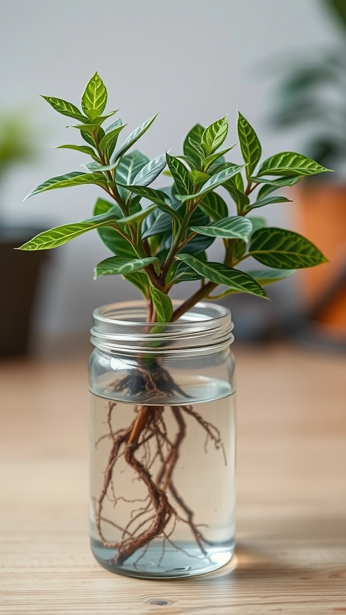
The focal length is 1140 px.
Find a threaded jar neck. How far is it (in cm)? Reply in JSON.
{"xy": [159, 335], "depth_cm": 60.1}
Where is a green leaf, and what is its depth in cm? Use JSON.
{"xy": [68, 233], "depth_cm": 57.8}
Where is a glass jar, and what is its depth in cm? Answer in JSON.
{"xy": [161, 441], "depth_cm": 62.3}
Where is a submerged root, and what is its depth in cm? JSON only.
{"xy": [142, 462], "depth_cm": 62.1}
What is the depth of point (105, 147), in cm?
58.7
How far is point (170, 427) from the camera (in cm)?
62.2
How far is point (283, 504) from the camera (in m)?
0.732
